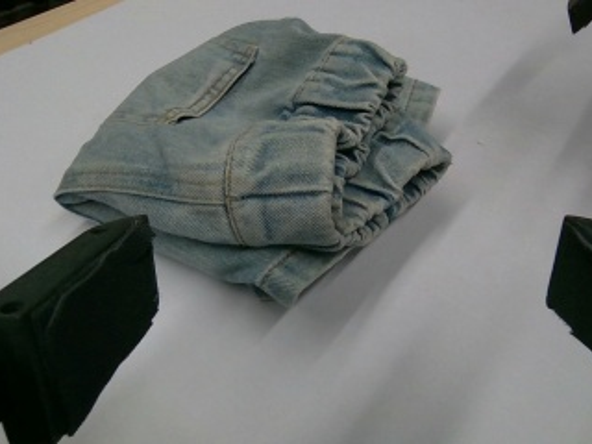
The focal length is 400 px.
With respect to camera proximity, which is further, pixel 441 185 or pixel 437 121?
pixel 437 121

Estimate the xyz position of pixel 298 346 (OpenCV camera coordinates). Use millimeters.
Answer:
(2, 58, 186)

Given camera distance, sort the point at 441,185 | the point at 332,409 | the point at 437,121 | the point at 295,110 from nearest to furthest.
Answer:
the point at 332,409 < the point at 295,110 < the point at 441,185 < the point at 437,121

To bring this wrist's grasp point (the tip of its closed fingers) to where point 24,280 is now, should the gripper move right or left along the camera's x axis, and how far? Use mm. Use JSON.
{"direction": "left", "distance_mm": 61}

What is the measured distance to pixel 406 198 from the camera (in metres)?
0.209

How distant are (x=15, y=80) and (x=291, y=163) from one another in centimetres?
30.3

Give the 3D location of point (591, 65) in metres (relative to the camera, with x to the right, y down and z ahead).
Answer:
(0.246, -0.131, 0.317)

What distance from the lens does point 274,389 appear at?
0.176 m

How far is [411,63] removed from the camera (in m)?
0.330

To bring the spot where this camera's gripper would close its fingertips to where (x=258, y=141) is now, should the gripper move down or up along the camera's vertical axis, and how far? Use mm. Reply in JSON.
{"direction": "up", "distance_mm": 41}

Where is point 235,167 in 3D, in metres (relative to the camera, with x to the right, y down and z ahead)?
(-0.024, -0.022, 0.167)

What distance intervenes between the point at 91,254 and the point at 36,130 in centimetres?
27.8

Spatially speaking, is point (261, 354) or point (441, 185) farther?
point (441, 185)

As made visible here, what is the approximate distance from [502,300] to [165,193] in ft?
0.559

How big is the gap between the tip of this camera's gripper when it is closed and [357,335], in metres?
0.089

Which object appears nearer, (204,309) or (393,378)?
(393,378)

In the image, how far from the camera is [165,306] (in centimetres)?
20.5

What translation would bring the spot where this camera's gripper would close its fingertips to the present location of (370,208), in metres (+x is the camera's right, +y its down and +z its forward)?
(0.018, -0.014, 0.072)

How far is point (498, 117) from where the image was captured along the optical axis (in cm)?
28.2

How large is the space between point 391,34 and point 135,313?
0.356 meters

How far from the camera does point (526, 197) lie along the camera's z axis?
0.235 metres

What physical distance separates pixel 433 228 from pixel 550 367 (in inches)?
3.47

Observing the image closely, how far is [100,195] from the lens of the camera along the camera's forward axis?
0.677 feet

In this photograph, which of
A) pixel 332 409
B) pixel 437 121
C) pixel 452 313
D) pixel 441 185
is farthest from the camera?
pixel 437 121

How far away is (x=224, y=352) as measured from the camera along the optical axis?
0.188 metres

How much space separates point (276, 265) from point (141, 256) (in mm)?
90

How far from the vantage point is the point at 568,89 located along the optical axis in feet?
0.980
